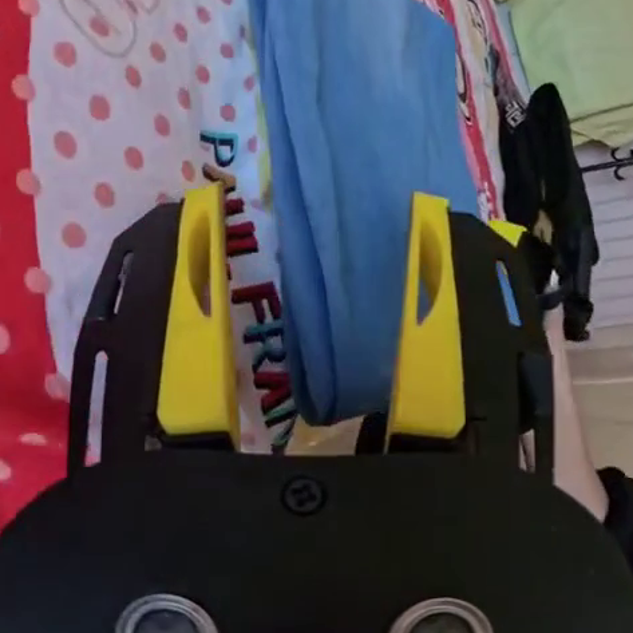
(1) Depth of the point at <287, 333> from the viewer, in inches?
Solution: 6.9 in, roughly.
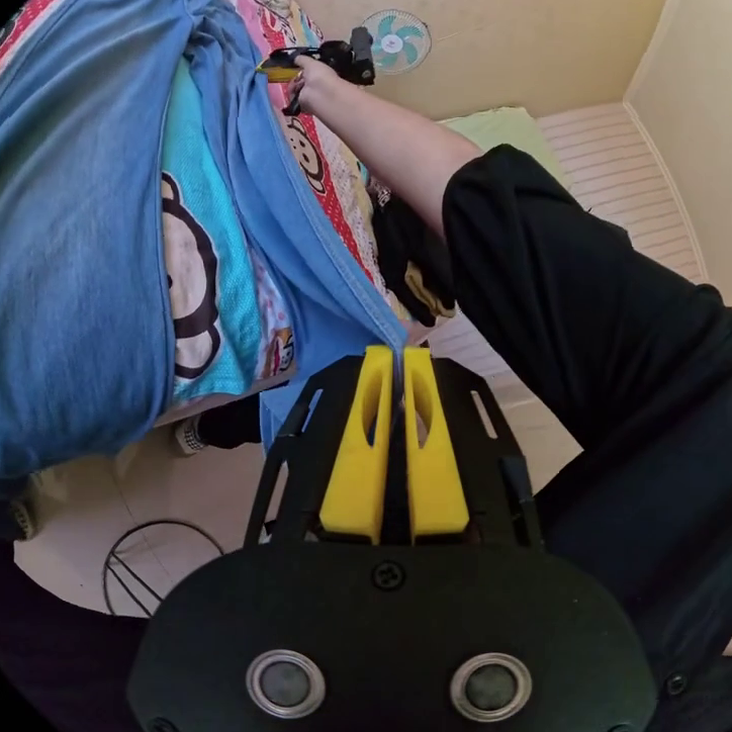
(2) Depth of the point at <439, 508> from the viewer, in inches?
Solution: 2.5 in, roughly.
